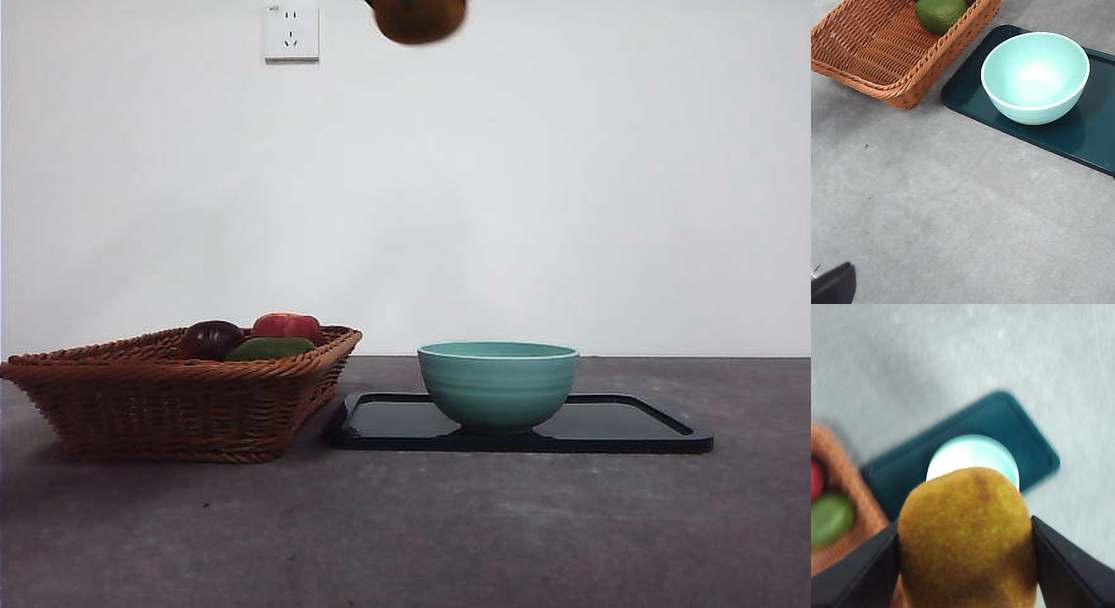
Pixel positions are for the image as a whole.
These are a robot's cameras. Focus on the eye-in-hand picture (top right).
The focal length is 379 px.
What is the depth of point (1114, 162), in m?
0.411
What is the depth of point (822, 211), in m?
0.436
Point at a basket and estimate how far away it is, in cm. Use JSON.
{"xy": [879, 44], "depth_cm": 55.6}
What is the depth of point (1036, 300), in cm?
35.4
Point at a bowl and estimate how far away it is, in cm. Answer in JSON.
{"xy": [1036, 76], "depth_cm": 47.4}
